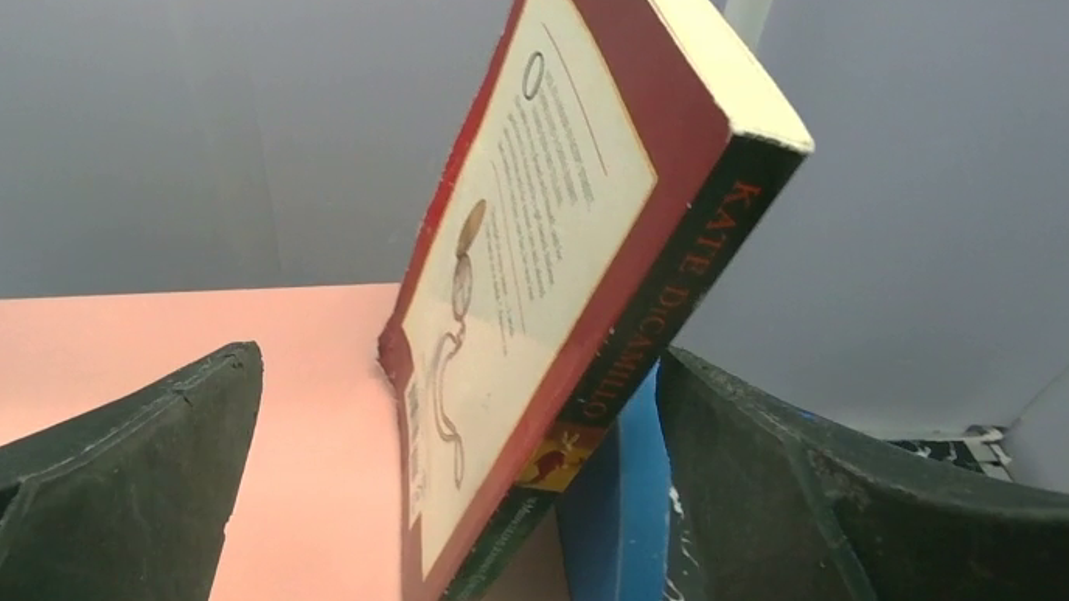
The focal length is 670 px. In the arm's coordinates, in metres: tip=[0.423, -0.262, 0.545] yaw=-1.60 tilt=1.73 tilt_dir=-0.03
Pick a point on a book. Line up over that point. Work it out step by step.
Book: pixel (631, 146)
Going straight down, the gripper lands at: (455, 493)
Gap right in the picture ≈ 0.033 m
Gap up in the picture ≈ 0.010 m
Picture right, in the arm's axes = (cos(yaw), sin(yaw)) = (cos(-1.60), sin(-1.60)) = (-0.029, -1.000)
Picture up, in the arm's axes = (-sin(yaw), cos(yaw)) = (1.000, -0.029)
Move = gap right · picture right + gap up · picture up = 0.033 · (-0.029, -1.000) + 0.010 · (1.000, -0.029) = (0.009, -0.033) m
Goal = tip + move = (0.423, -0.262) + (0.009, -0.033) = (0.432, -0.295) m
Distance to move = √(0.009² + (-0.033)²) = 0.034 m
Already lined up (within 0.02 m)? 0.034 ≥ 0.02, so no
